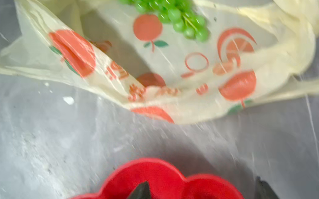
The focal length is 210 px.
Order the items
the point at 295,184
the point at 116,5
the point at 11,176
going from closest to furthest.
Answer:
1. the point at 295,184
2. the point at 11,176
3. the point at 116,5

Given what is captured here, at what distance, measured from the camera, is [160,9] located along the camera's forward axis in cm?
29.8

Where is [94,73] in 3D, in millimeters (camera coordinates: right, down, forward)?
(-64, -27, 228)

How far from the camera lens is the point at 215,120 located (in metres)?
0.279

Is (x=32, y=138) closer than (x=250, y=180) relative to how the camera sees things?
No

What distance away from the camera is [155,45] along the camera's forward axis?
0.304 metres

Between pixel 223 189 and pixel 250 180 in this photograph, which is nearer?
pixel 223 189

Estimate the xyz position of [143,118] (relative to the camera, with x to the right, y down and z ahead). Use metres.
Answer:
(-0.018, 0.022, 0.288)

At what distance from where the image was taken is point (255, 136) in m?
0.271

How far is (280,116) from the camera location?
0.894 feet

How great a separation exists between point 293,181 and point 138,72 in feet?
0.819

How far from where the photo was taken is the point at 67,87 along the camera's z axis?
0.996ft

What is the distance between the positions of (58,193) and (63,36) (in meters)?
0.171

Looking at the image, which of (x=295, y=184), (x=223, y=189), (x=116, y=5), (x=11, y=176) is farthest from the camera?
(x=116, y=5)

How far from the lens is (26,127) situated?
0.977 feet

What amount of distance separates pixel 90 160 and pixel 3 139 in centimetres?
10.6

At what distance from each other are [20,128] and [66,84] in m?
0.070

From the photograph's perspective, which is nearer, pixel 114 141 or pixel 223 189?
pixel 223 189

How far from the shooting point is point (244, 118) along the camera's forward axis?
0.277 metres

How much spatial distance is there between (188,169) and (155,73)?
0.421ft

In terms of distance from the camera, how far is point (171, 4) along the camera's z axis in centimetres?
28.7

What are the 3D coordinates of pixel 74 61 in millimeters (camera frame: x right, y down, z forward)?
(-85, -38, 230)

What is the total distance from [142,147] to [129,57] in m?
0.117
